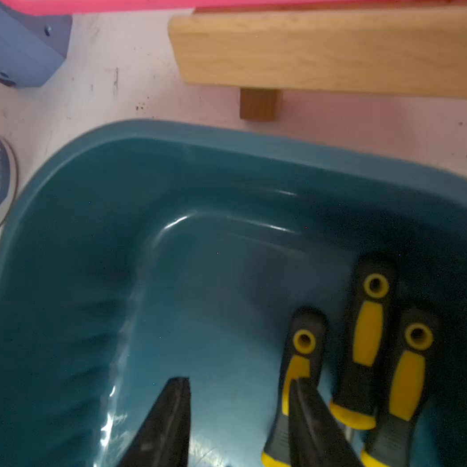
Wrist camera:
As the gripper's camera sees it, which way, up or down, to aim at the blue block at (12, 44)?
Answer: up
To center the shallow teal plastic storage box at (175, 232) on the gripper's axis, what sideways and vertical motion is required in centimeters? Just the number. Count left and up as positive.
Answer: (+3.8, +1.8)
tcp to the shallow teal plastic storage box along the approach axis, how far
I need it in centimeters. Just the number.
Answer: 7.1
fingertips to the blue block at (12, 44), forward component along the gripper's pointing direction only in centimeters? Just the number.
Answer: 12.3
Test item: indicate whether the blue block at (12, 44) is located left or right of the gripper.
Answer: left
